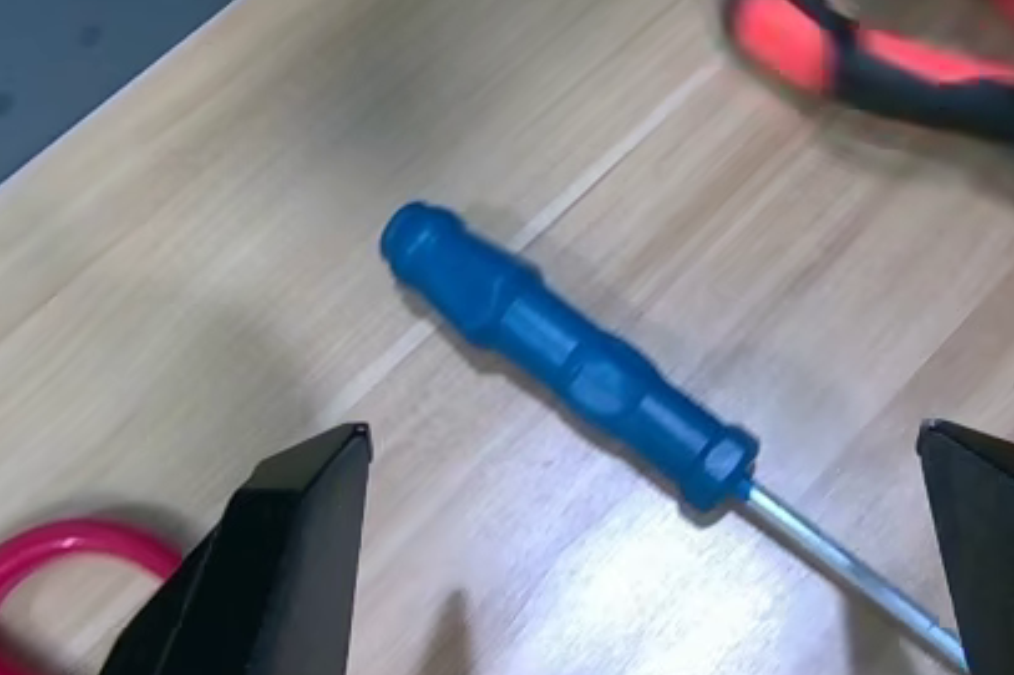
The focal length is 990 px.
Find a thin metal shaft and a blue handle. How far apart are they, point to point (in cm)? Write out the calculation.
Thin metal shaft: pixel (778, 516), depth ≈ 20.4 cm
Blue handle: pixel (497, 302), depth ≈ 20.5 cm
Gap across the image ≈ 7.3 cm
Depth gap = 20.5 - 20.4 = 0.1 cm
Distance = sqrt(gap across the image^2 + depth gap^2) = sqrt(7.3^2 + 0.1^2) = 7.3 cm
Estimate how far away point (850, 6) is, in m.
0.25
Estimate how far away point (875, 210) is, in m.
0.23
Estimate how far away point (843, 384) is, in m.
0.21
